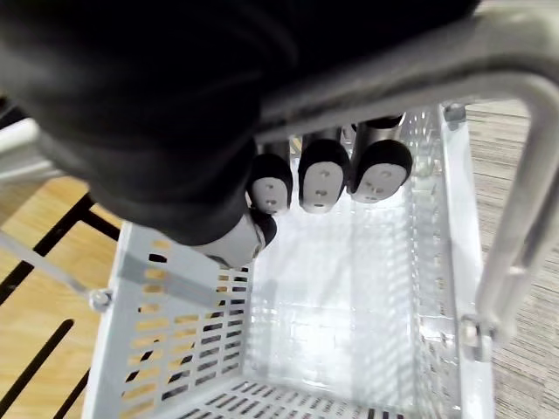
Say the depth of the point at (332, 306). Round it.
It's roughly 34 centimeters from the lens.
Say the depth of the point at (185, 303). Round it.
It's roughly 27 centimeters from the lens.
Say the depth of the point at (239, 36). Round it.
It's roughly 5 centimeters from the lens.
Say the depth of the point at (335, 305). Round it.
It's roughly 34 centimeters from the lens.
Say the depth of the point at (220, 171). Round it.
It's roughly 6 centimeters from the lens.
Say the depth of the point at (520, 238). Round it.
It's roughly 7 centimeters from the lens.
